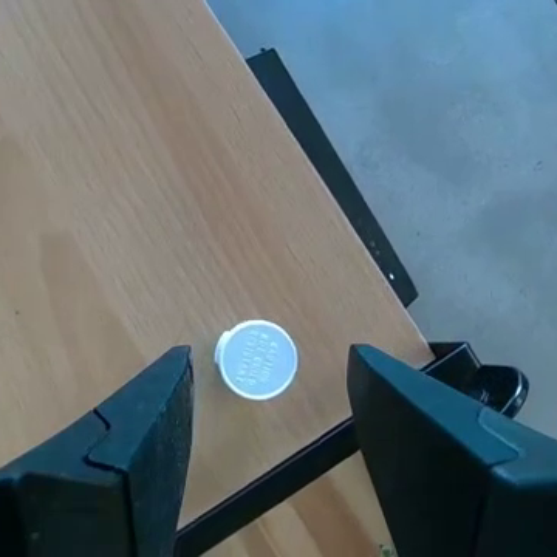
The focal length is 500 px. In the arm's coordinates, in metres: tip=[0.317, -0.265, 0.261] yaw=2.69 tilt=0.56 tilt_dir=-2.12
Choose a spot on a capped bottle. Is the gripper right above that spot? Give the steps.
Capped bottle: at (256, 359)
Spot straight below the gripper: (254, 368)
Error right in the image: about 0.000 m
Error up in the image: about 0.003 m
Image right, in the arm's axes = (cos(yaw), sin(yaw)) = (cos(2.69), sin(2.69)) = (-0.900, 0.436)
Image up, in the arm's axes = (-sin(yaw), cos(yaw)) = (-0.436, -0.900)
Move = error right * image right + error up * image up = 0.000 * (-0.900, 0.436) + 0.003 * (-0.436, -0.900) = (-0.001, -0.003) m
Target = tip + move = (0.317, -0.265) + (-0.001, -0.003) = (0.316, -0.268) m
Distance to move = sqrt((-0.001)^2 + (-0.003)^2) = 0.003 m
Lined up (within 0.02 m)? 0.003 < 0.02, so yes
